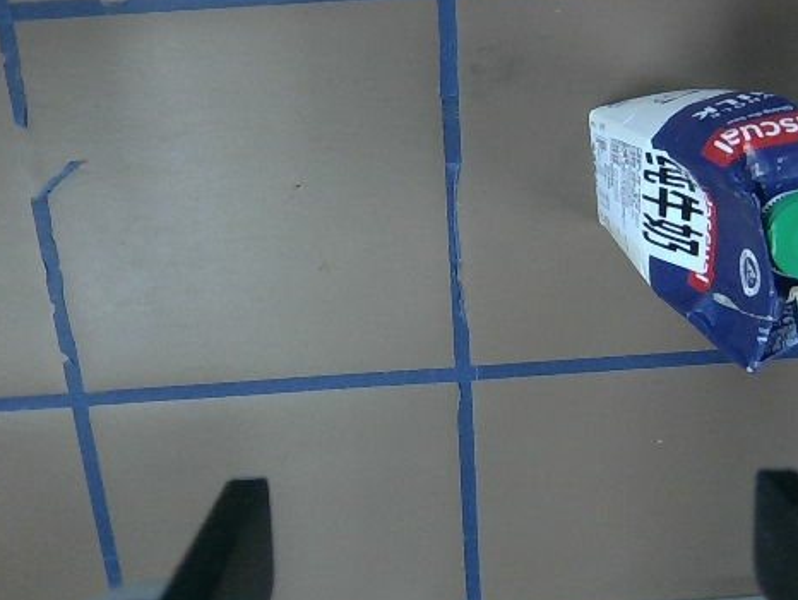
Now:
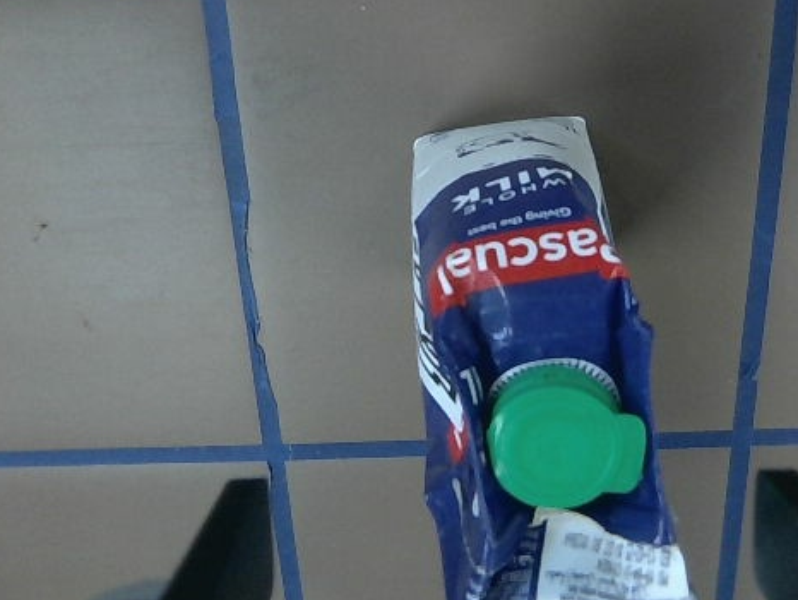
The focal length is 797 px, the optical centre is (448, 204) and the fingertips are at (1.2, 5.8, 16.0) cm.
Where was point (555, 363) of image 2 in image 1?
out of view
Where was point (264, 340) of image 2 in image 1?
[463, 277]
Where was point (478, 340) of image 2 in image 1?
[753, 180]
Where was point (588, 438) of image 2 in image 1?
out of view
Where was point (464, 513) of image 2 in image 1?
[738, 302]
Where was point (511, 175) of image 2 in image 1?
[731, 98]
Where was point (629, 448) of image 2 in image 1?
out of view
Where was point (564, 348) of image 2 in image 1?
out of view
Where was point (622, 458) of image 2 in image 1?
out of view
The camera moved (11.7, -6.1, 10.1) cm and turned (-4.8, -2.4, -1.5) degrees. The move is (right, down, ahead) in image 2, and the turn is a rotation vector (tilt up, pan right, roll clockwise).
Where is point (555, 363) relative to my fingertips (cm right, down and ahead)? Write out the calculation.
Match in image 1: out of view, so can't triangulate
Depth by eye ≈ 17.9 cm
Right of the camera = (x - centre x) × depth / focal length = (555 - 448) × 17.9 / 797 = 2.4 cm
Down from the camera = (y - centre y) × depth / focal length = (363 - 204) × 17.9 / 797 = 3.6 cm
From the fingertips = (right, down, depth) - fingertips = (2.4, 3.6, 17.9) - (1.2, 5.8, 16.0) = (1.2, -2.2, 1.9) cm
Between the fingers? no
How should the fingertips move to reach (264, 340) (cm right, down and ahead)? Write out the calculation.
Match in image 1: (463, 277)
Lens distortion: small
Corrected for the turn = (463, 277) rotated by (4.8, 2.4, 1.5) degrees = (495, 211)
Shift in x = 495 - 264 = 231 px
Pixels from centre = 495 - 448 = 47 px
Depth = (focal length × move right - pixels from centre × move ahead) / shift = (797 × 11.7 - 47 × 10.1) / 231 = (9324.9 - 474.7) / 231 = 8850.2 / 231 = 38.3 cm
Right of the camera = (x - centre x) × depth / focal length = (264 - 448) × 38.3 / 797 = -8.8 cm
Down from the camera = (y - centre y) × depth / focal length = (340 - 204) × 38.3 / 797 = 6.5 cm
From the fingertips = (right, down, depth) - fingertips = (-8.8, 6.5, 38.3) - (1.2, 5.8, 16.0) = (-10.0, 0.7, 22.3) cm
Between the fingers? no
